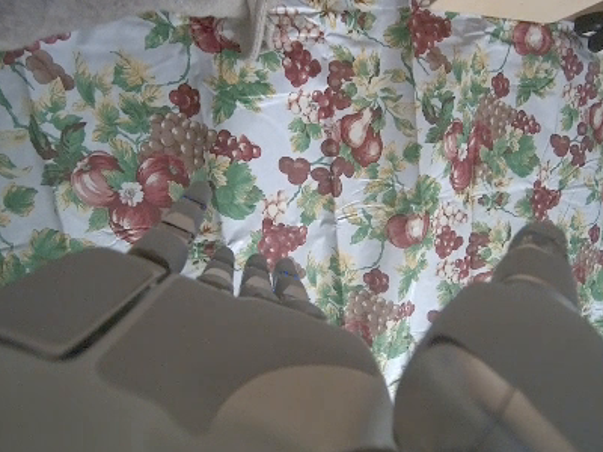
- Quick one: depth of the surface at [359, 76]?
[A] 278mm
[B] 69mm
[C] 139mm
[D] 556mm
- [D] 556mm
- Distance of the surface at [67, 62] from the lens?
[A] 438mm
[B] 632mm
[C] 911mm
- [A] 438mm
- Give me the depth of the surface at [472, 71].
[A] 194mm
[B] 581mm
[C] 1006mm
[D] 336mm
- [B] 581mm
- Figure out whether the surface at [507, 119] or the surface at [320, 85] is nearer the camera.
[A] the surface at [320, 85]
[B] the surface at [507, 119]
- [A] the surface at [320, 85]
- I'm trying to figure out if the surface at [480, 204] or the surface at [48, 44] is closer to the camera. Which?
[A] the surface at [480, 204]
[B] the surface at [48, 44]
- [B] the surface at [48, 44]
